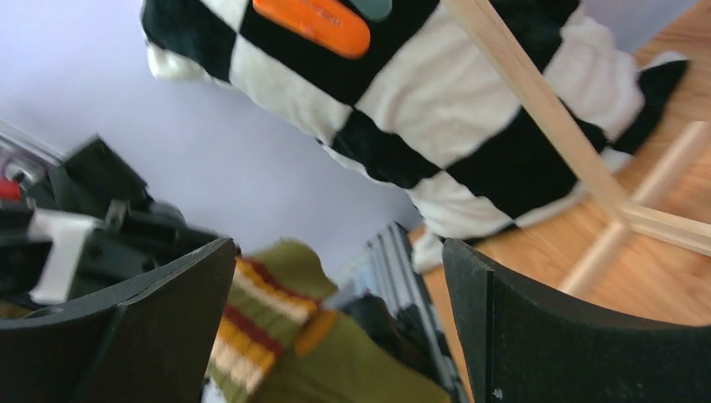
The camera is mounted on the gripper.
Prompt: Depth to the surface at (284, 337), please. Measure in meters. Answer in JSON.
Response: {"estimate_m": 0.209}

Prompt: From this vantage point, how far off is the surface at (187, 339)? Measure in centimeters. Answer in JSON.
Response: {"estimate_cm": 10.7}

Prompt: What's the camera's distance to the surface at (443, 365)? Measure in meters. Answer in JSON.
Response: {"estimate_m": 0.483}

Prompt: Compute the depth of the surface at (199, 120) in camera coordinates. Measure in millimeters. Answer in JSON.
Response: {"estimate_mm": 602}

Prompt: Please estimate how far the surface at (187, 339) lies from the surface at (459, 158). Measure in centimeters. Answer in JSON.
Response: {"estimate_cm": 39.1}

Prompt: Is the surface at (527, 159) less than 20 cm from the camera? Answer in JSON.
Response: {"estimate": false}

